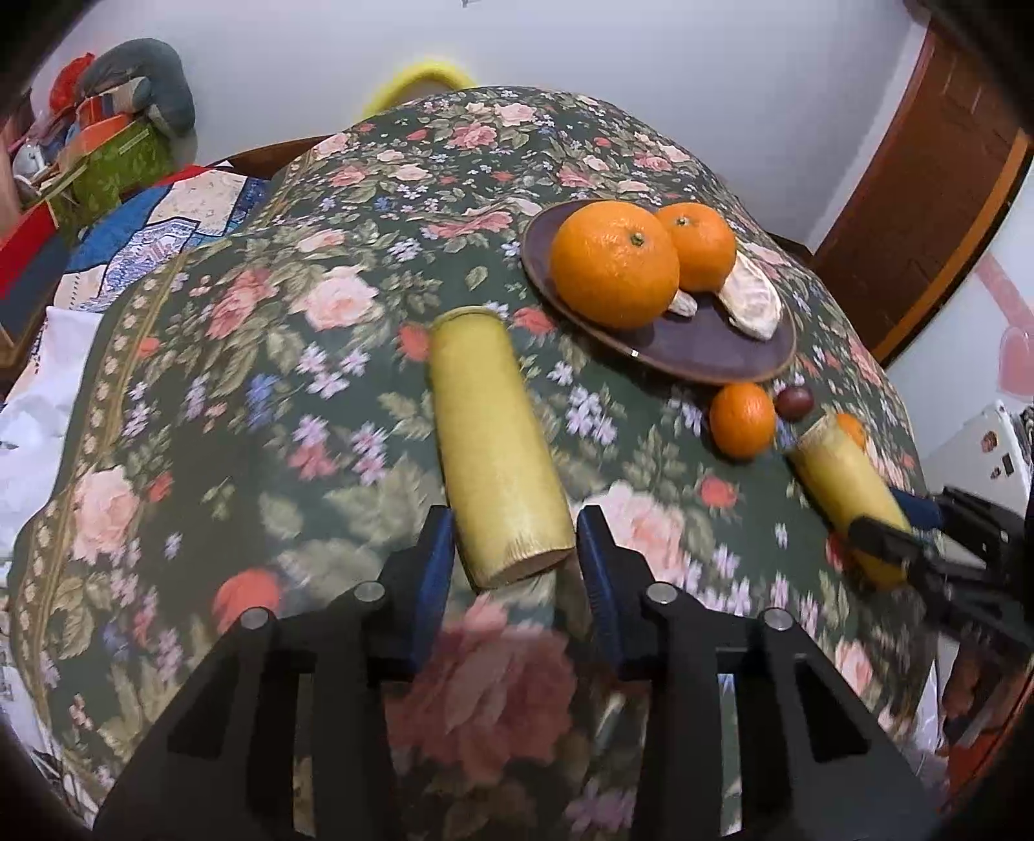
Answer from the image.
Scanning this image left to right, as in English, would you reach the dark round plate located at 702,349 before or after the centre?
after

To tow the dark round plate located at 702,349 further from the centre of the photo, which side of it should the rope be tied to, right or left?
right

